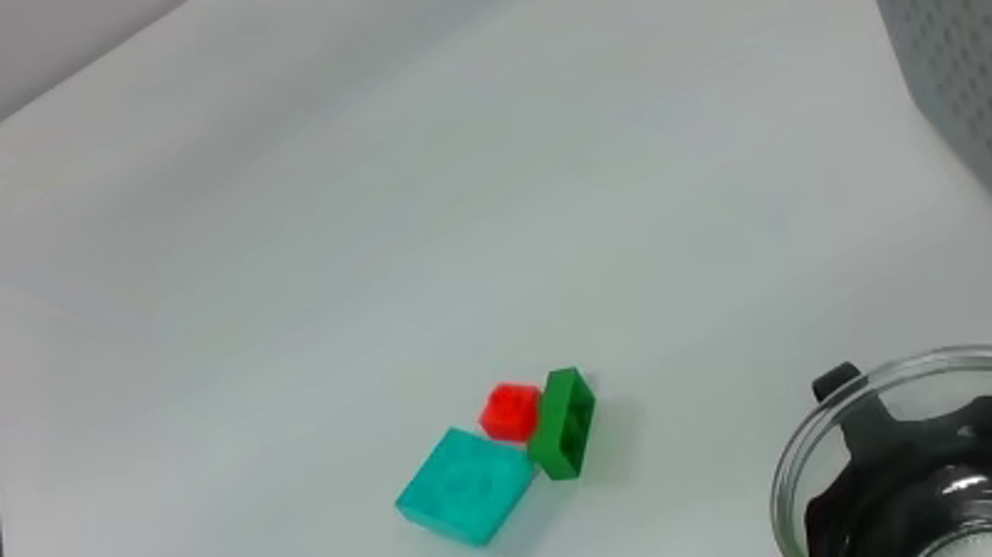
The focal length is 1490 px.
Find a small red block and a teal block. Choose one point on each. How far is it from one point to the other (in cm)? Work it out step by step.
Small red block: at (508, 419), depth ≈ 45.1 cm
Teal block: at (468, 486), depth ≈ 44.2 cm
Difference across the image ≈ 2.3 cm
Depth difference = 45.1 − 44.2 = 0.9 cm
Total distance = √(difference across the image² + depth difference²) = √(2.3² + 0.9²) = 2.5 cm
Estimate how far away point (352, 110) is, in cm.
63.4
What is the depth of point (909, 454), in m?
0.359
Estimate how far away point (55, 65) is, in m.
0.782
